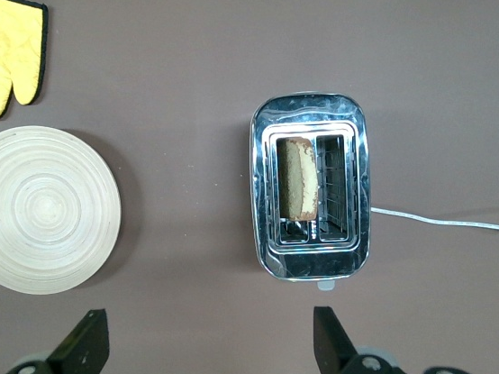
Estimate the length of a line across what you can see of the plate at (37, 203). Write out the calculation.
True size ≈ 30.2 cm
Opposite edges: (36, 126), (36, 293)
Apparent size = 293 - 126 = 167 px
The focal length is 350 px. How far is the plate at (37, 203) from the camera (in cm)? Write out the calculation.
Distance from the camera = focal length · true size / apparent size = 350 · 30.2 / 167 = 63.3 cm
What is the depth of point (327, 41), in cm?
61.9
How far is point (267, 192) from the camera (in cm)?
46.0
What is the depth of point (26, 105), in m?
0.650
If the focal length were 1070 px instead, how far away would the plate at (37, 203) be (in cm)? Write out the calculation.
Distance from the camera = focal length · true size / apparent size = 1070 · 30.2 / 167 = 193.5 cm
